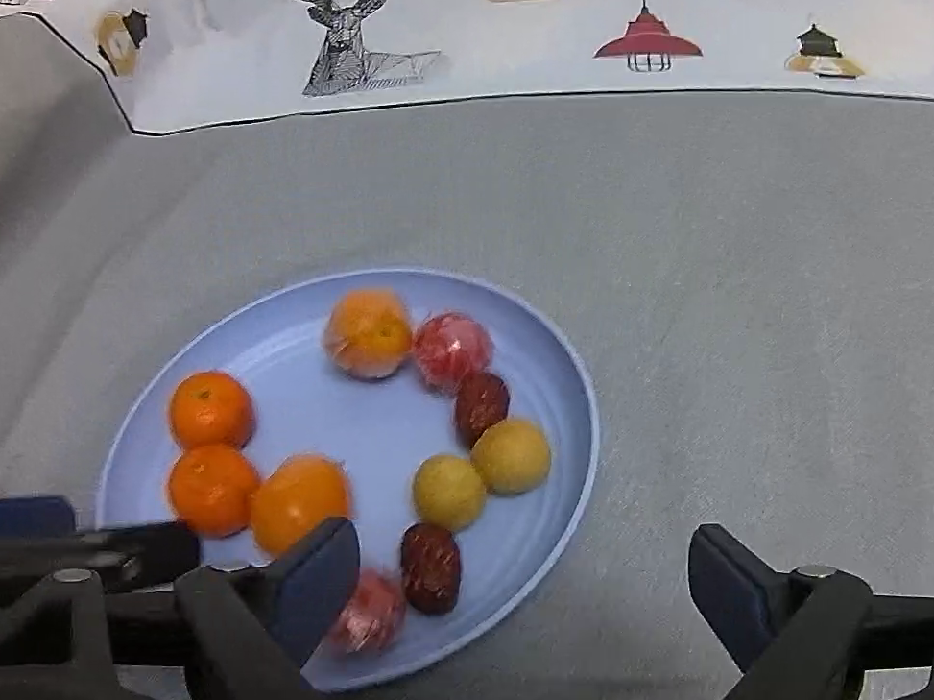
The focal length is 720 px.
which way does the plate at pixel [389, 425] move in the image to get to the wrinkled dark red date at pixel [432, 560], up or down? down
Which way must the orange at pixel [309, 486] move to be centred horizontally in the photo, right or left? right
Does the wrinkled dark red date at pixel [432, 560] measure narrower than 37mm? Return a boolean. True
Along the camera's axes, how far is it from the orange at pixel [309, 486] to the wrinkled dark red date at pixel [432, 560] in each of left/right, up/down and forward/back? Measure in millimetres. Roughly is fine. right 45, then down 22, then back 11
